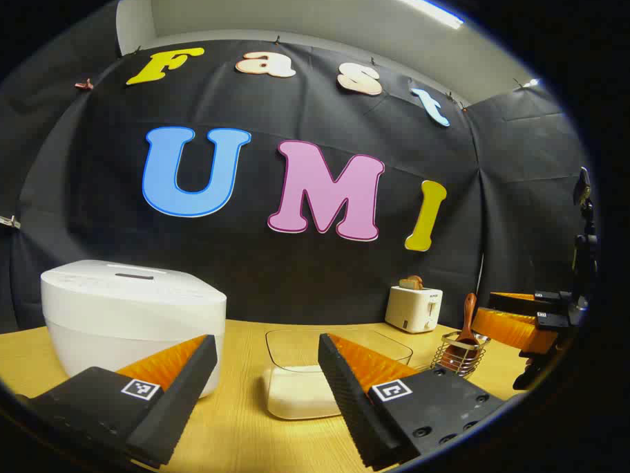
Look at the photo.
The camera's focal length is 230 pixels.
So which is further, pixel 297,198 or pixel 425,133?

pixel 425,133

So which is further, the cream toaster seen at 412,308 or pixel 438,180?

pixel 438,180

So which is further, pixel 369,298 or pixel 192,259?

pixel 369,298

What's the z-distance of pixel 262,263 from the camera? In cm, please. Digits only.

62.4

